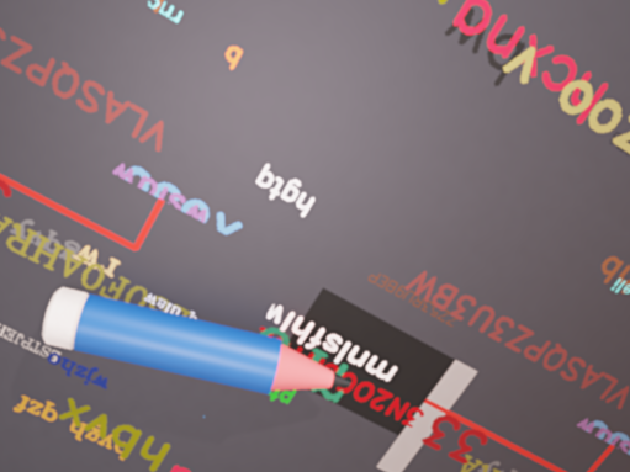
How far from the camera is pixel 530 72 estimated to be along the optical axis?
17.2 cm

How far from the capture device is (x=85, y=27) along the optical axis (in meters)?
0.160

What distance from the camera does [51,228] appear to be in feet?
0.572

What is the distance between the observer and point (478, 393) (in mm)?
200

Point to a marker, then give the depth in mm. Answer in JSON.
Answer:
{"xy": [179, 344], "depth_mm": 171}

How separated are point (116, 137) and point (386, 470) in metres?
0.132

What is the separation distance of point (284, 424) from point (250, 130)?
0.091 metres

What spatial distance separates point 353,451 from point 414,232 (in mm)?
74

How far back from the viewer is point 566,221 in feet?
0.608

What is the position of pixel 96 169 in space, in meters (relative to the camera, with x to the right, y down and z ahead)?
(-0.059, -0.018, 0.171)

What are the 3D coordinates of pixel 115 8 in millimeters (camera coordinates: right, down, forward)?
(-50, -57, 160)

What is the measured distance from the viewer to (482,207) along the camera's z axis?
182 mm

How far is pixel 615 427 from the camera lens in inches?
8.14

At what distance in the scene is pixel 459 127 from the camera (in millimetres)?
175
